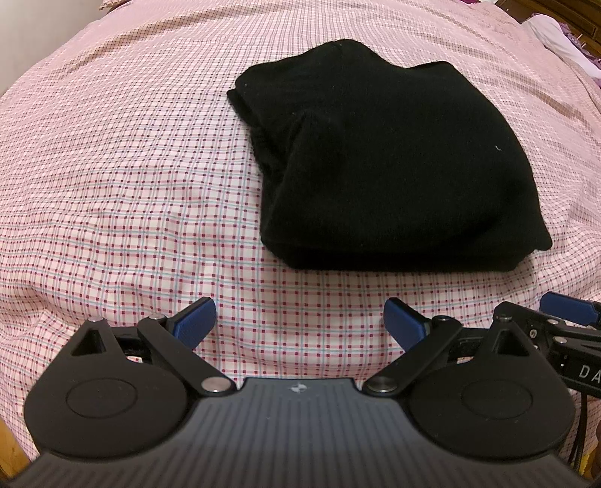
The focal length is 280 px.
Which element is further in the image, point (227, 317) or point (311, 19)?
point (311, 19)

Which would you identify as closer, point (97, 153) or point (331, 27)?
point (97, 153)

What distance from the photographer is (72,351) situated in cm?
6.1

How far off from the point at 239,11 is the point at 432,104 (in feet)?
1.493

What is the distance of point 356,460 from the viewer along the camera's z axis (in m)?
0.038

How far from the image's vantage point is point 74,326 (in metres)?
0.139

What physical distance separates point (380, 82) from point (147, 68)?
1.015 feet

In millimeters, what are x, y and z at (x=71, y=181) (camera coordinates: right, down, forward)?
(-207, -49, 192)

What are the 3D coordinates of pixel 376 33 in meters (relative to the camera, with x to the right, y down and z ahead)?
(0.142, -0.371, 0.409)

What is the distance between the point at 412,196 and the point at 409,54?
14.09 inches

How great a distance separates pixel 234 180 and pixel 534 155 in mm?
387

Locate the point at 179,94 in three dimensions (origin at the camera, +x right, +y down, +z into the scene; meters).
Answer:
(-0.130, -0.153, 0.259)

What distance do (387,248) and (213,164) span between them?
139 mm

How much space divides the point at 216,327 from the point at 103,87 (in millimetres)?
363

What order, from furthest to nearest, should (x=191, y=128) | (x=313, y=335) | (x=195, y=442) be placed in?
(x=191, y=128), (x=313, y=335), (x=195, y=442)

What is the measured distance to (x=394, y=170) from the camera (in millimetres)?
167

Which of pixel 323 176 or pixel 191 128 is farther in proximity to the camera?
pixel 191 128

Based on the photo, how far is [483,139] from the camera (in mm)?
180

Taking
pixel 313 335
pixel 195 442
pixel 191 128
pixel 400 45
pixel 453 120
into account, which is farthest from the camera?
pixel 400 45

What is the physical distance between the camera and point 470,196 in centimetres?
15.7

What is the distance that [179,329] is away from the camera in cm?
9.5

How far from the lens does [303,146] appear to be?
0.524ft

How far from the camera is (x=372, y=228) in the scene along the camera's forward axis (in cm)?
14.8
